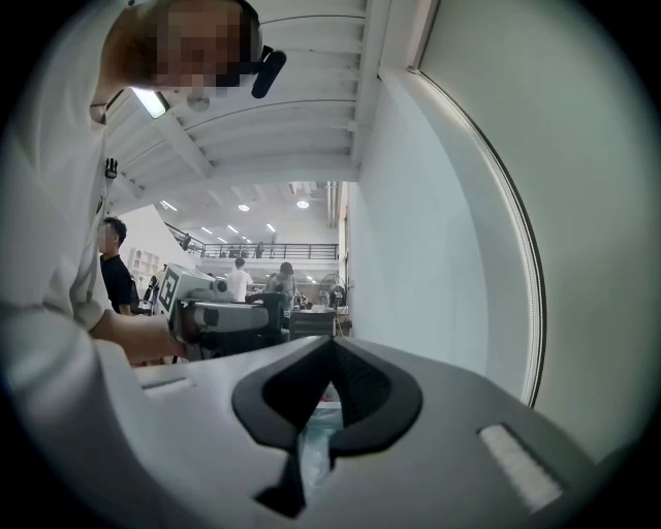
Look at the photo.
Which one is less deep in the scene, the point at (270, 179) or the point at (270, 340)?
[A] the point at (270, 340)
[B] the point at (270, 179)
A

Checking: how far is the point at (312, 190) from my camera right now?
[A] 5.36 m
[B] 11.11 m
A

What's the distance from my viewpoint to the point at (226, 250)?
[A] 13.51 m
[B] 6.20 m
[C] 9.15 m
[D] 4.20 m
B

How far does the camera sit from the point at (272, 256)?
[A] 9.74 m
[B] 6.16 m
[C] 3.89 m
B

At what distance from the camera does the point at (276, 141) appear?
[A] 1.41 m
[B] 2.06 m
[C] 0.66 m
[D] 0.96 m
A

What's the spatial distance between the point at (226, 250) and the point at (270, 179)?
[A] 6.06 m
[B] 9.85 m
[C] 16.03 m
A

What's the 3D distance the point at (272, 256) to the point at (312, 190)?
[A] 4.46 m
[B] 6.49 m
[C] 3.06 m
C

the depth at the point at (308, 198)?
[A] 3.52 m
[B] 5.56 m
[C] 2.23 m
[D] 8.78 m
B

